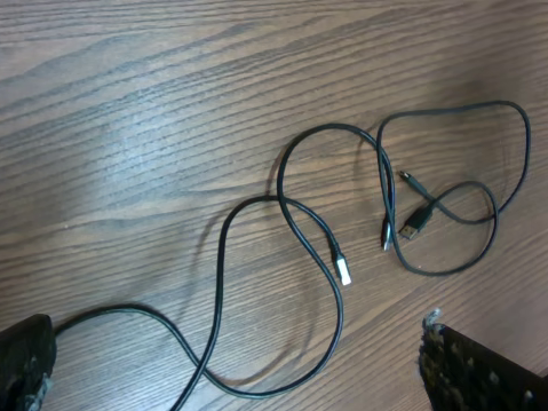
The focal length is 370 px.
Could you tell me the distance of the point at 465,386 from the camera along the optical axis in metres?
0.082

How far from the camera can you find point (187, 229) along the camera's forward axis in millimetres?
292

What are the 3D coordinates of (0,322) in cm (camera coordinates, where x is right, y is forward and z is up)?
(-18.7, 23.8, -8.0)

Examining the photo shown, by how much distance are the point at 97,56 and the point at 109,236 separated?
129 millimetres

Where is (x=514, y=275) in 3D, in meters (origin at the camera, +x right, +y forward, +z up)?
(0.299, 0.486, -0.087)

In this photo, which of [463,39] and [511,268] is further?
[511,268]

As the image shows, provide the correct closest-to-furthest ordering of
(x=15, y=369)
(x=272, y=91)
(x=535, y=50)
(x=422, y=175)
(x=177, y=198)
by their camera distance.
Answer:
(x=15, y=369)
(x=177, y=198)
(x=272, y=91)
(x=422, y=175)
(x=535, y=50)

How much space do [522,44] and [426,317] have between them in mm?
337

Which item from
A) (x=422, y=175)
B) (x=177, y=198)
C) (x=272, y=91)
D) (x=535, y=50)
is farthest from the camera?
(x=535, y=50)

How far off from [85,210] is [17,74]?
0.325ft

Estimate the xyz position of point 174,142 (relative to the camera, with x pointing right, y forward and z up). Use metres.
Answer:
(-0.077, 0.282, 0.049)

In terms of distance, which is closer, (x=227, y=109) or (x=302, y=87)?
(x=227, y=109)

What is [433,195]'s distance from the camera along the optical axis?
16.16 inches

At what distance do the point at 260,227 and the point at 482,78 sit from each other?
1.018ft

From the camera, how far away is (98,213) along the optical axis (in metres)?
0.261

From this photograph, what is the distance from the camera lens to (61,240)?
0.824ft

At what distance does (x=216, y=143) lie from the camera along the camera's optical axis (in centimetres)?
29.7

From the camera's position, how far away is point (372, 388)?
0.394 metres

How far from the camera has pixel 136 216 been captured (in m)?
0.273

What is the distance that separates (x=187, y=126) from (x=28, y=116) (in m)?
0.109

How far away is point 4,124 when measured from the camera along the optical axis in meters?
0.230

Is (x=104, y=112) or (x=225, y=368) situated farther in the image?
(x=225, y=368)

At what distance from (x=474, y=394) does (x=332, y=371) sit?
316 millimetres
